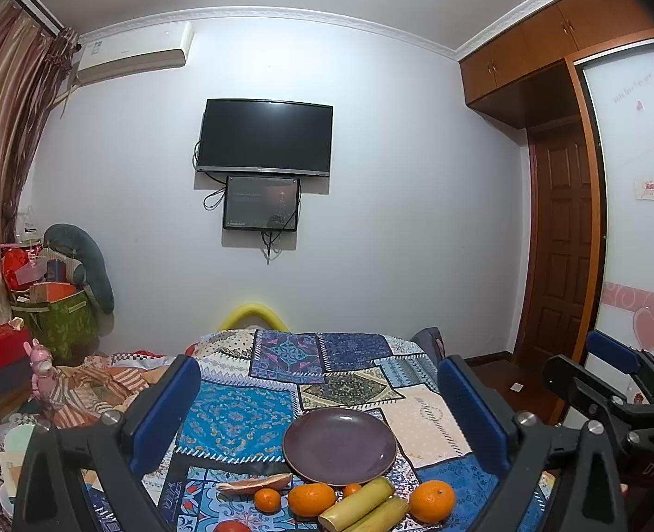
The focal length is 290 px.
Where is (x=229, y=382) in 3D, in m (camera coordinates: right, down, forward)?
(-0.235, 0.280, 0.623)

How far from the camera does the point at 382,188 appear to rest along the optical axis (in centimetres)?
167.9

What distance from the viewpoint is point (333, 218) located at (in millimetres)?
1630

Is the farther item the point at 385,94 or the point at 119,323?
the point at 385,94

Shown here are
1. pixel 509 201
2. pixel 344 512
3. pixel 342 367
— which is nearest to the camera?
pixel 344 512

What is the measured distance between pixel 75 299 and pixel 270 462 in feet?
4.801

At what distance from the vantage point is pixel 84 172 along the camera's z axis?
4.042 ft

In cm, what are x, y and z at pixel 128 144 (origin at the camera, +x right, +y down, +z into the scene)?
(-118.4, -74.4, 130.0)

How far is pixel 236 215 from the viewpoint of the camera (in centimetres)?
143.3

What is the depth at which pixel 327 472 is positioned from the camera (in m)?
0.365

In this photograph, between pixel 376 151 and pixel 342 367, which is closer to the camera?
pixel 342 367

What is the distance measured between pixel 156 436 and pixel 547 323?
2.461m

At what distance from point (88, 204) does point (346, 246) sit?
5.389 ft

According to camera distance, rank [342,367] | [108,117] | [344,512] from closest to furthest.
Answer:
[344,512] → [342,367] → [108,117]

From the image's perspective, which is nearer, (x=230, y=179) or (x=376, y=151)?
(x=230, y=179)

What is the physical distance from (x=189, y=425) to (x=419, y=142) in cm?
190.8

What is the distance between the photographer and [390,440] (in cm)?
43.1

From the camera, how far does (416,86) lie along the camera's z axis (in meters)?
1.660

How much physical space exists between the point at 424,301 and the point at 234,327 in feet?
4.018

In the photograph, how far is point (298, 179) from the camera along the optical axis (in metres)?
1.497

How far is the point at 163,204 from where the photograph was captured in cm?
139.9

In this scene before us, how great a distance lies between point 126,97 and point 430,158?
6.715 ft

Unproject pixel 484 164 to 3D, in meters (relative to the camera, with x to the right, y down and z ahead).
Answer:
(1.206, -0.783, 1.845)
